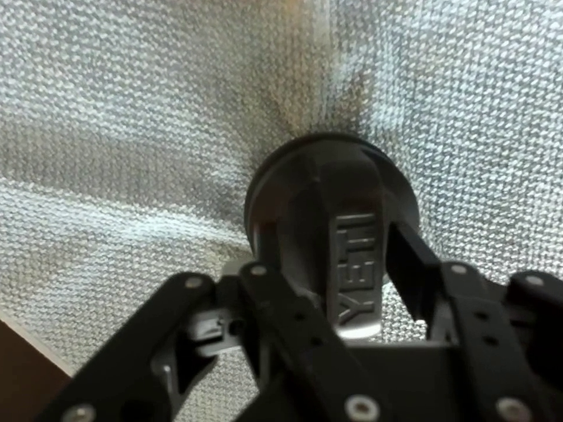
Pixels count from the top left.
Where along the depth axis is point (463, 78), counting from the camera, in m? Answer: I'd say 0.223 m.
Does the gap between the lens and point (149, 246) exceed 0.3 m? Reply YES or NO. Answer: NO
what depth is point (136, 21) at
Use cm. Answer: It's roughly 20.1 cm from the lens.
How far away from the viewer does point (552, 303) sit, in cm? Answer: About 11.4 cm.
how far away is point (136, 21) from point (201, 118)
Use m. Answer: That's roughly 0.054 m.
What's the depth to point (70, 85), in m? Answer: Roughly 0.206 m.
